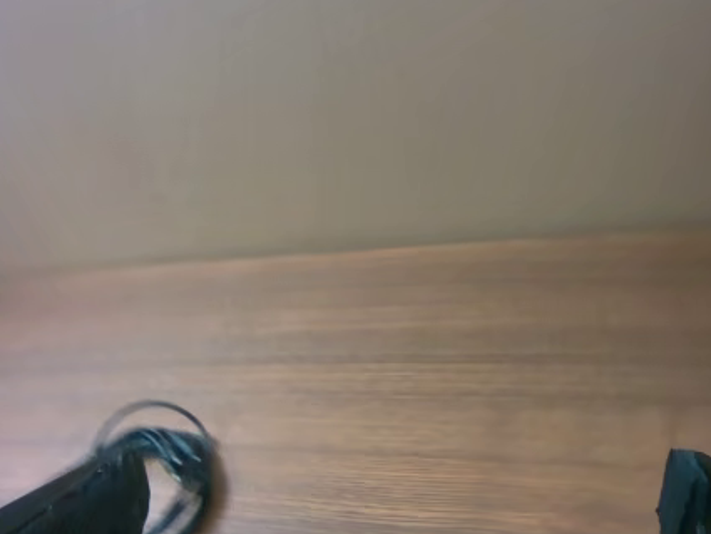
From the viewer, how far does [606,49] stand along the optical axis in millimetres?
511

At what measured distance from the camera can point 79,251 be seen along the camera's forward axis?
82.4 cm

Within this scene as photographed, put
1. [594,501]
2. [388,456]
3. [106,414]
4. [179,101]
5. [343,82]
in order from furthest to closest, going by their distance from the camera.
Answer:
[179,101] → [343,82] → [106,414] → [388,456] → [594,501]

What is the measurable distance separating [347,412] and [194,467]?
0.366ft

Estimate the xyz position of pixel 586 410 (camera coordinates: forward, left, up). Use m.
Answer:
(0.350, -0.156, -0.097)

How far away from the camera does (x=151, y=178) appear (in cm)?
73.2

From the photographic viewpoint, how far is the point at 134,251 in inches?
31.36

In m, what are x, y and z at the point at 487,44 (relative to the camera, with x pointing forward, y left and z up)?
(0.541, -0.135, 0.226)

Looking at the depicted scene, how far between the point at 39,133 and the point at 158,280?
0.245 metres

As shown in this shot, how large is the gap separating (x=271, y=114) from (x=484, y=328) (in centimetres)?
35.7

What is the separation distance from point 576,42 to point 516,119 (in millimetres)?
93

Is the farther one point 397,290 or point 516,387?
point 397,290

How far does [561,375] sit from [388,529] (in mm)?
170

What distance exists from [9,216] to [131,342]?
0.384 metres

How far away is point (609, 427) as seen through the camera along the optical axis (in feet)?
1.089

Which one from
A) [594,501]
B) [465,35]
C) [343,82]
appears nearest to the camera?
[594,501]

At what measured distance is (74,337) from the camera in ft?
2.064

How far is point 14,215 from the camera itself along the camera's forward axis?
825 millimetres

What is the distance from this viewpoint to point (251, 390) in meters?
0.462

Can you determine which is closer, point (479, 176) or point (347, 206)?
point (479, 176)

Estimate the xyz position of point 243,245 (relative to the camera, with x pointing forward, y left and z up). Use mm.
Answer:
(740, 145, 28)

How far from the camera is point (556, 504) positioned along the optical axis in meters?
0.293

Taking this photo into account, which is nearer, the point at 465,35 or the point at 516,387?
the point at 516,387
